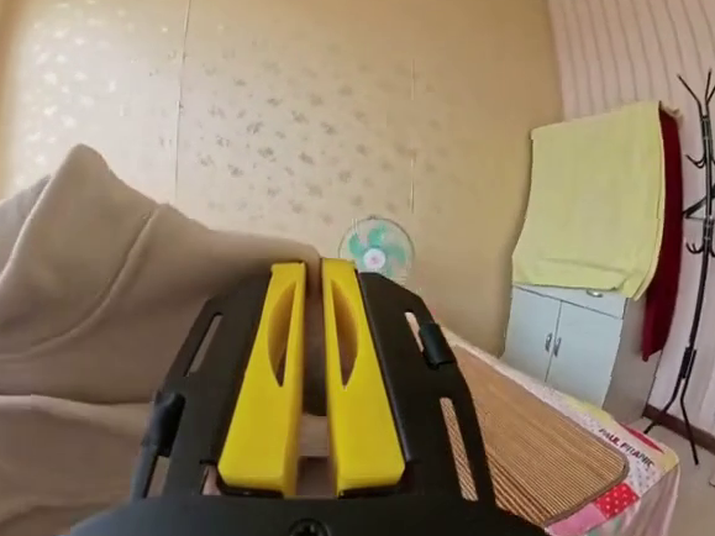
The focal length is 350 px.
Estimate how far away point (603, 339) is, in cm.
150.7
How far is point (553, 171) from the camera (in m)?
2.03
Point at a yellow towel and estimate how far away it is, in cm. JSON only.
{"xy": [592, 209], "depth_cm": 170.0}
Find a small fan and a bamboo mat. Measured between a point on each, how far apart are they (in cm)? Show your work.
Small fan: pixel (376, 246), depth ≈ 186.0 cm
Bamboo mat: pixel (518, 431), depth ≈ 73.4 cm
Gap across the image ≈ 56.3 cm
Depth gap = 186.0 − 73.4 = 112.6 cm
Straight-line distance = √(gap across the image² + depth gap²) = √(56.3² + 112.6²) = 125.9 cm
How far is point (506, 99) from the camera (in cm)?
216.3
